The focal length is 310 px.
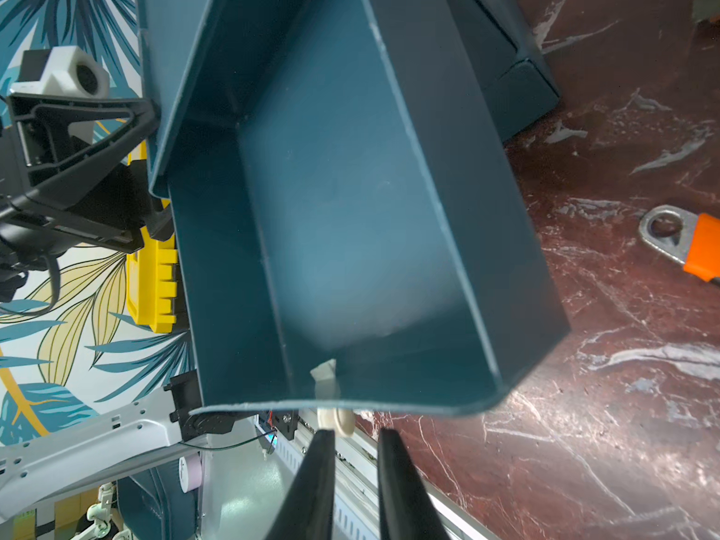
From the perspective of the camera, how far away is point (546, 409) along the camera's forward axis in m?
0.24

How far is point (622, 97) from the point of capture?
0.20 meters

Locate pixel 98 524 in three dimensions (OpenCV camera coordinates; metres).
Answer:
(-0.842, 0.763, 0.996)

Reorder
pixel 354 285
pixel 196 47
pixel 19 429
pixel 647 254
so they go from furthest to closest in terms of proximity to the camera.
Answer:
pixel 19 429 > pixel 647 254 > pixel 354 285 > pixel 196 47

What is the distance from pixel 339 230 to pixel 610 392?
8.15 inches

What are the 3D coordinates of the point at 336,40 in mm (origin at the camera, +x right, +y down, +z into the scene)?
(-12, -105, 151)

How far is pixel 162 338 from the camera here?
71.6cm

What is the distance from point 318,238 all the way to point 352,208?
0.114 ft

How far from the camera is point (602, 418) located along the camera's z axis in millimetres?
216

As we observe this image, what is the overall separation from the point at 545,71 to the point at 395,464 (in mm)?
240

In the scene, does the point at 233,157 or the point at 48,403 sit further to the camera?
the point at 48,403

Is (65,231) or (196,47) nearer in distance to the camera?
(196,47)

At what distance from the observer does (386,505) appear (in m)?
0.07

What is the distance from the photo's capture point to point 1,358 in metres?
0.55

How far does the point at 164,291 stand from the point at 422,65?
574mm

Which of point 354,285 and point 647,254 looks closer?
point 354,285

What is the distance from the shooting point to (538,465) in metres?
0.24

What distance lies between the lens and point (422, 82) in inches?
3.13

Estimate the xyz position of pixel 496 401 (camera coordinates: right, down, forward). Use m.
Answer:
(0.026, 0.024, 0.061)

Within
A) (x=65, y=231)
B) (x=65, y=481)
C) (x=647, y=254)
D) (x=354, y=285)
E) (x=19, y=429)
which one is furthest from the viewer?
(x=19, y=429)

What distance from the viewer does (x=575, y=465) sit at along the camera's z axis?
0.748ft

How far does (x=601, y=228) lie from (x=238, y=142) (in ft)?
0.88

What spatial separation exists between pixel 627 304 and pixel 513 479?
0.15m
